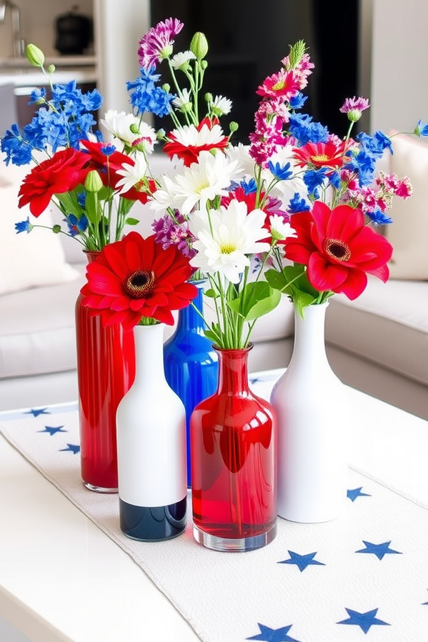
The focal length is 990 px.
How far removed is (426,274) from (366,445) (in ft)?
4.10

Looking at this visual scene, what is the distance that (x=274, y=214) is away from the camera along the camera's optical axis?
112 cm

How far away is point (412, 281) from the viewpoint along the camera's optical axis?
9.19 feet

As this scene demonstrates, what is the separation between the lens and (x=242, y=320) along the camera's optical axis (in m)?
1.14

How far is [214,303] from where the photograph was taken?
115 centimetres

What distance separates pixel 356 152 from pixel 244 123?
4.27 m

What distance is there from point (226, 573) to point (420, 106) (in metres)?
3.52

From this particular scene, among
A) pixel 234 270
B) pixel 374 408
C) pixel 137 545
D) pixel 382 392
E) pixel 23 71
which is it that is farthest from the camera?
pixel 23 71

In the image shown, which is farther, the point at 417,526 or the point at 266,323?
the point at 266,323

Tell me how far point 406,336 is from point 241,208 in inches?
57.8

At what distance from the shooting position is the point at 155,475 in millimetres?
1220

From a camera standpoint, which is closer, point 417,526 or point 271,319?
point 417,526

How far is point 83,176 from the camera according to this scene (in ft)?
3.84

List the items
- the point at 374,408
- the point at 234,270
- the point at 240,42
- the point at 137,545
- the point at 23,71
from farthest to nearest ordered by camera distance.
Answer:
1. the point at 23,71
2. the point at 240,42
3. the point at 374,408
4. the point at 137,545
5. the point at 234,270

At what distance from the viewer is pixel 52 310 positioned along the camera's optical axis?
8.25ft

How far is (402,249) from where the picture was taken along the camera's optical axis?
2799 mm

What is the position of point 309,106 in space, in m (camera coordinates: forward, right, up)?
(5.00, 0.48, 1.08)

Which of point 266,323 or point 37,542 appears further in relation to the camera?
point 266,323

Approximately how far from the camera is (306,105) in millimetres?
5022

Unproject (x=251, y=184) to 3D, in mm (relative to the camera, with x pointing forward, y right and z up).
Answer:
(1113, 42, 153)

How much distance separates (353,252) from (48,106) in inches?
16.5

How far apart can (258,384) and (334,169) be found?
0.82 m

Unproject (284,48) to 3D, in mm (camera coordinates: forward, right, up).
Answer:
(5084, 361, 1404)
